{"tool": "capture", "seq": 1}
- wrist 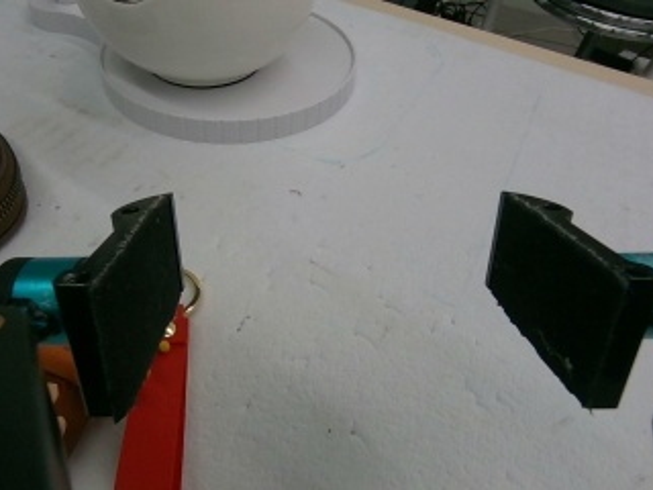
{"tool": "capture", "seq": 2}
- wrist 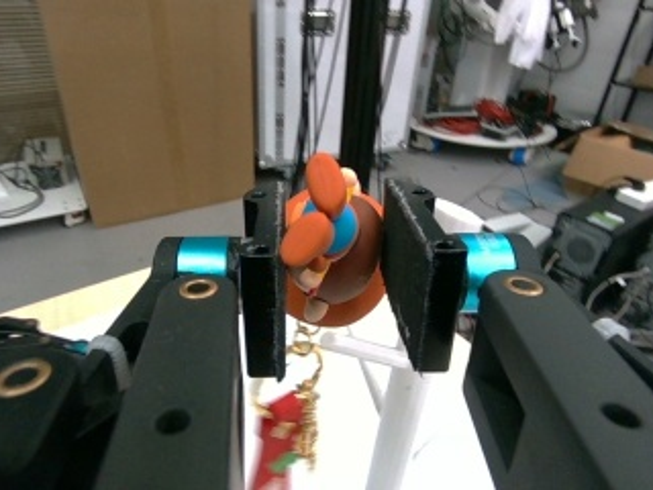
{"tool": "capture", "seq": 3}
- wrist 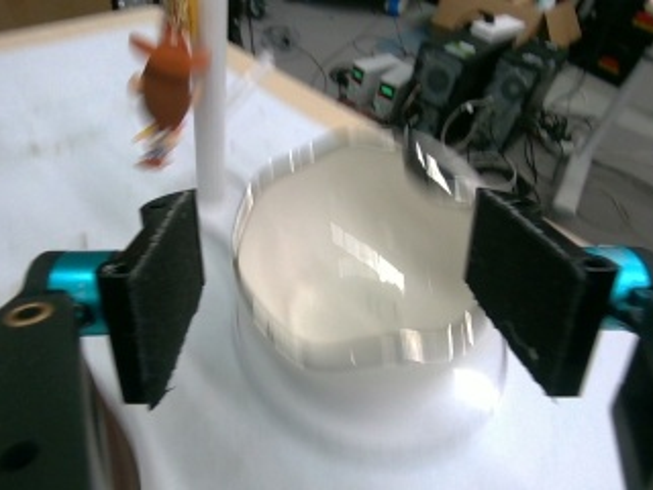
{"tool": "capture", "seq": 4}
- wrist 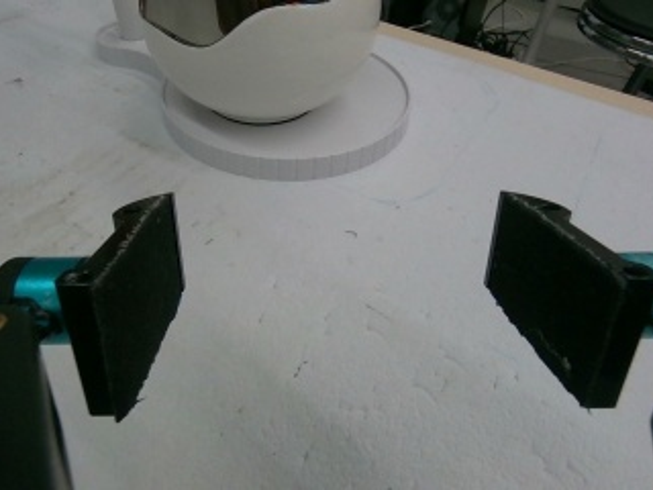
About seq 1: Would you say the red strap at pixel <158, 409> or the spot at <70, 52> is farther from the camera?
spot at <70, 52>
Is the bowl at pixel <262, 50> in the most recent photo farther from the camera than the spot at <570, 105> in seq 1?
no
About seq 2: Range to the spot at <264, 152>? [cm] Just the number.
228.9
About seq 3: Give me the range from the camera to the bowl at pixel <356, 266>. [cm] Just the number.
24.1
